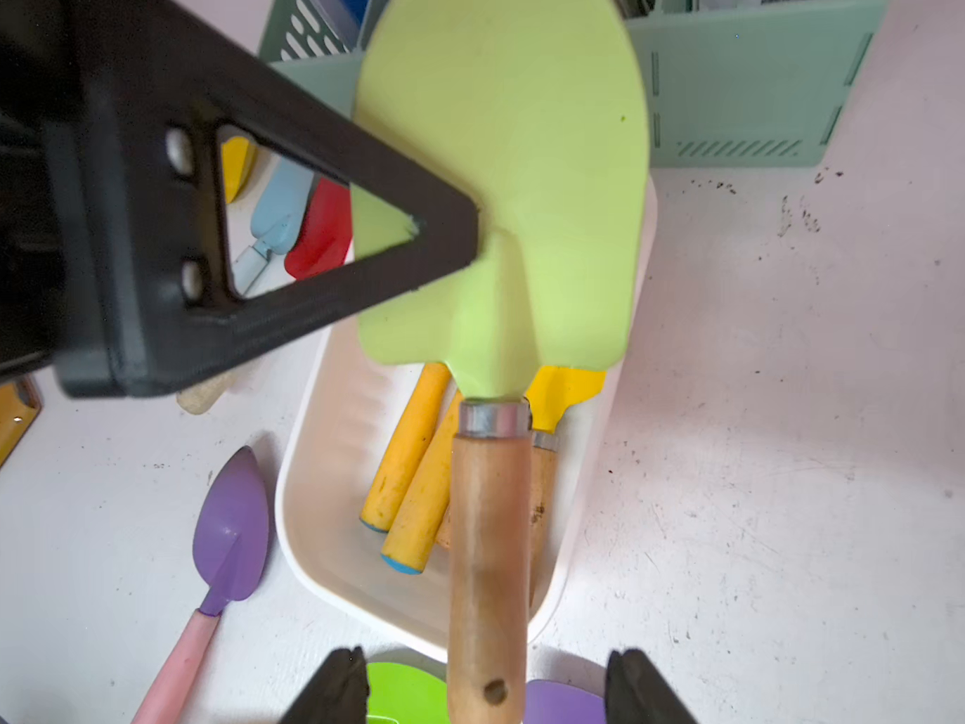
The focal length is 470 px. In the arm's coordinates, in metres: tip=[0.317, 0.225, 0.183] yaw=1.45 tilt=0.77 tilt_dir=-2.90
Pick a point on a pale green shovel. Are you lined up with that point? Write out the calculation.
Pale green shovel: at (501, 171)
Going straight down, the gripper lands at: (536, 647)
Error right in the image: about 0.001 m
Error up in the image: about 0.111 m
Image right, in the arm's axes = (cos(yaw), sin(yaw)) = (cos(1.45), sin(1.45)) = (0.121, 0.993)
Image up, in the arm's axes = (-sin(yaw), cos(yaw)) = (-0.993, 0.121)
Move = error right * image right + error up * image up = 0.001 * (0.121, 0.993) + 0.111 * (-0.993, 0.121) = (-0.110, 0.014) m
Goal = tip + move = (0.317, 0.225) + (-0.110, 0.014) = (0.207, 0.239) m
Distance to move = sqrt((-0.110)^2 + 0.014^2) = 0.111 m
Lined up (within 0.02 m)? 0.111 >= 0.02, so no
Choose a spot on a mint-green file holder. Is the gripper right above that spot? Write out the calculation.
Mint-green file holder: at (741, 98)
Going straight down, the gripper lands at: (536, 647)
Error right in the image: about 0.084 m
Error up in the image: about 0.219 m
Image right, in the arm's axes = (cos(yaw), sin(yaw)) = (cos(1.45), sin(1.45)) = (0.121, 0.993)
Image up, in the arm's axes = (-sin(yaw), cos(yaw)) = (-0.993, 0.121)
Move = error right * image right + error up * image up = 0.084 * (0.121, 0.993) + 0.219 * (-0.993, 0.121) = (-0.207, 0.110) m
Goal = tip + move = (0.317, 0.225) + (-0.207, 0.110) = (0.110, 0.335) m
Distance to move = sqrt((-0.207)^2 + 0.110^2) = 0.234 m
Lined up (within 0.02 m)? 0.234 >= 0.02, so no
